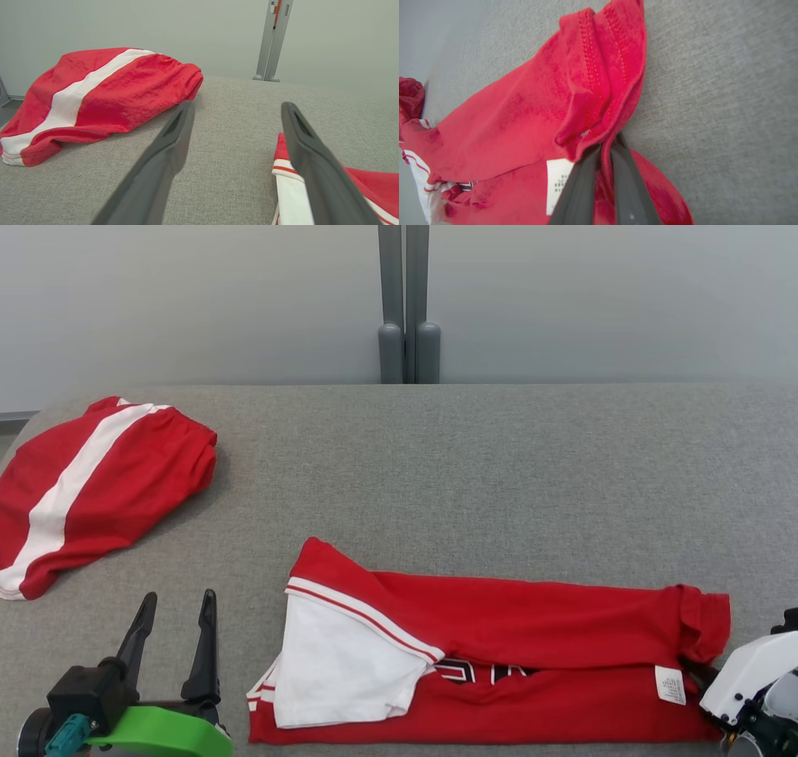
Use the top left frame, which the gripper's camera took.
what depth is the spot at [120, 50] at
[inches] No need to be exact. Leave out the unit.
14
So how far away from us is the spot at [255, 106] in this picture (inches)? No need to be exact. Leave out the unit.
15
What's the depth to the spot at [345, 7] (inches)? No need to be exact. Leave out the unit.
25
